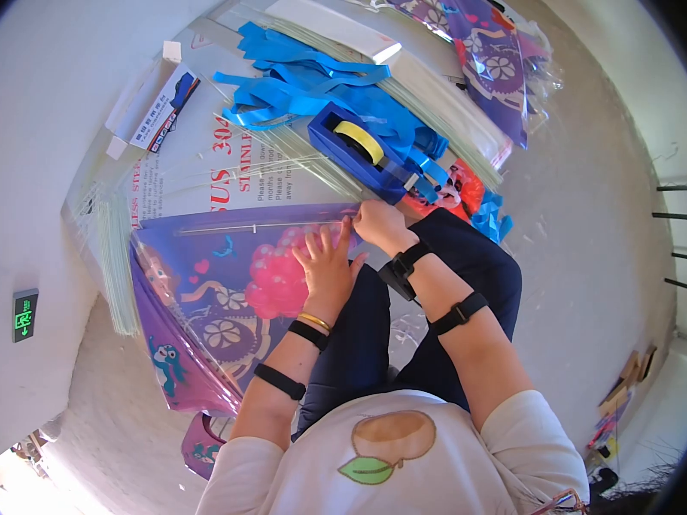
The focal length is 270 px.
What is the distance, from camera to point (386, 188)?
0.435 meters

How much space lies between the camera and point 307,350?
37.8 cm

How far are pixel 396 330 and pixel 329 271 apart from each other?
650 mm

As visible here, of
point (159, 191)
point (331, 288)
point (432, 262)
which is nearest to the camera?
point (432, 262)

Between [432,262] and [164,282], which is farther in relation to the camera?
[164,282]

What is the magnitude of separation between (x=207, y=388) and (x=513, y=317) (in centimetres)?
67.7

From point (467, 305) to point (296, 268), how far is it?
32.9 centimetres

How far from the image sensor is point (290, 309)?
20.51 inches

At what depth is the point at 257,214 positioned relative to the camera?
492 mm

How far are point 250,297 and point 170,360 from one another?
289 mm

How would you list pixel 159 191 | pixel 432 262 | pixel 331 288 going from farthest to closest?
pixel 159 191, pixel 331 288, pixel 432 262

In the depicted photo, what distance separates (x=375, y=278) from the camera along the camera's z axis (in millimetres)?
499

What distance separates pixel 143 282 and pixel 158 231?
13.3 centimetres

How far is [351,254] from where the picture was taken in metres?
0.506

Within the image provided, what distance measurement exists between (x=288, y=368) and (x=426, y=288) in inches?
8.78

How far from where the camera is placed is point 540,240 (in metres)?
0.970

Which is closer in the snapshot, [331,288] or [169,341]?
[331,288]

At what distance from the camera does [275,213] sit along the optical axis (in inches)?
19.20

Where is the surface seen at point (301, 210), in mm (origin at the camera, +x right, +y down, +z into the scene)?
(-78, -89, 489)

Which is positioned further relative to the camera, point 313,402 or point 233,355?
point 233,355

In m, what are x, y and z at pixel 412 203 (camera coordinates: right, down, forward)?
(0.229, -0.178, 0.843)

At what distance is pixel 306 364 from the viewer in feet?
1.216

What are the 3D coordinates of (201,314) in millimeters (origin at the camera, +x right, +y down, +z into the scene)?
(-311, 125, 513)
